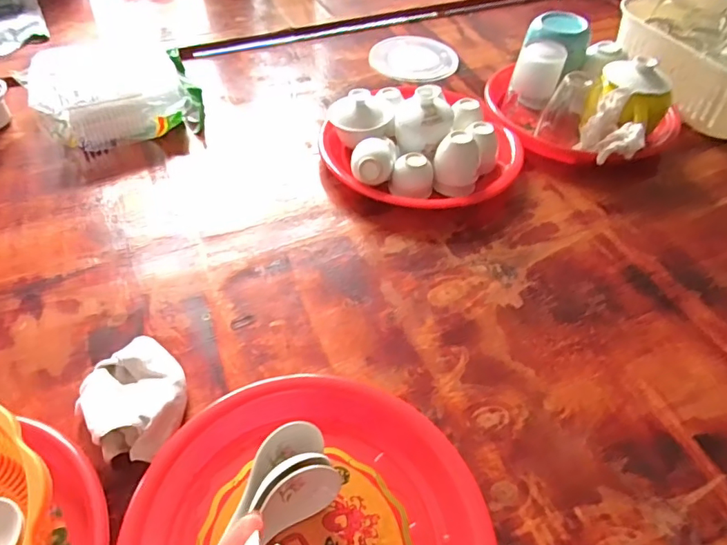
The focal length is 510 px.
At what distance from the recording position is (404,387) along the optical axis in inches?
18.45

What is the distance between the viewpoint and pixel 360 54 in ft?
2.85

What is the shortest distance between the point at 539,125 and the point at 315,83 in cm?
34.2

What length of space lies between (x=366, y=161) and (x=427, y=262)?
0.464 ft

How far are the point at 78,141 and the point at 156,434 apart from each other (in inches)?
16.88

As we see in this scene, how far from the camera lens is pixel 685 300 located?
1.808 feet

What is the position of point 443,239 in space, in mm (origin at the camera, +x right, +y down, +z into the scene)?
(91, -38, 592)

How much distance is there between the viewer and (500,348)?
501 millimetres

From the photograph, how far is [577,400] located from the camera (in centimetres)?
46.8

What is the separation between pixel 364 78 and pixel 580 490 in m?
0.65

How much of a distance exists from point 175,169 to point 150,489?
0.43 m

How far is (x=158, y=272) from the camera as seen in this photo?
52.9cm

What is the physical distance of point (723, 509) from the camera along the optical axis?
1.369ft

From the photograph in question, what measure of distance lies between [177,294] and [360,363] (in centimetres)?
20.4

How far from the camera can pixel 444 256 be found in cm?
57.6

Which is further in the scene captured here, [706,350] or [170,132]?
[170,132]

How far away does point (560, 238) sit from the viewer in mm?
603

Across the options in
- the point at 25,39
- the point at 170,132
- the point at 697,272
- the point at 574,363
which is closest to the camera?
the point at 574,363

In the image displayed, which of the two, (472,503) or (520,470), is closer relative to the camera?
(472,503)

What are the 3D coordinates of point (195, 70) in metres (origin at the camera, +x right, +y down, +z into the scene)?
(-0.270, -0.324, 0.795)

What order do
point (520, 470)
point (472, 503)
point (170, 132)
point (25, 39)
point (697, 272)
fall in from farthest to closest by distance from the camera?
point (25, 39), point (170, 132), point (697, 272), point (520, 470), point (472, 503)

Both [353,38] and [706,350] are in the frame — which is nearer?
[706,350]

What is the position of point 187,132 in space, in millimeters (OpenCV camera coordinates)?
(-254, -202, 712)
